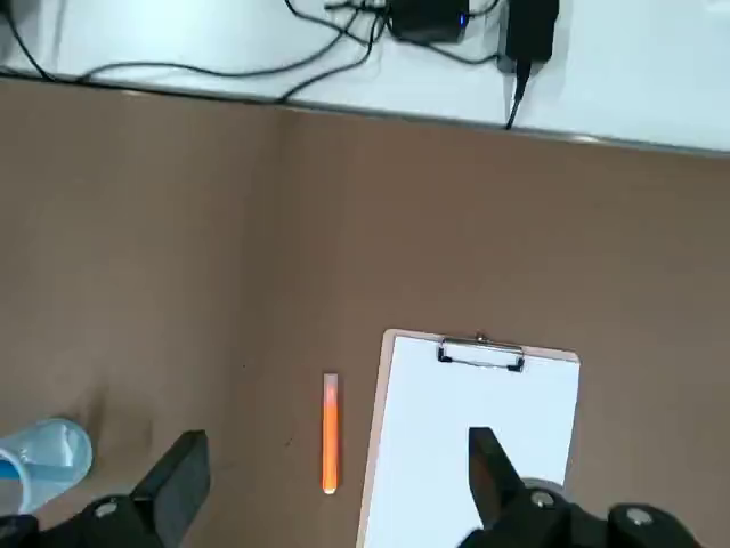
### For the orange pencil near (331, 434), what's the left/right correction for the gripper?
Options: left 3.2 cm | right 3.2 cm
left 3.2 cm

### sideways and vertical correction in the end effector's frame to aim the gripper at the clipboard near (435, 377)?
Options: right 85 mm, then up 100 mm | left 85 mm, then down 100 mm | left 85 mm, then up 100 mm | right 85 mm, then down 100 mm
right 85 mm, then down 100 mm

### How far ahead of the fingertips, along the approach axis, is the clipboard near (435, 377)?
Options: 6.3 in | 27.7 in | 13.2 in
13.2 in

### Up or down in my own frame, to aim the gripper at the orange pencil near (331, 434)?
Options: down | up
down

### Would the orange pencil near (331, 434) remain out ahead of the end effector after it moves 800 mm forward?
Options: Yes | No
No

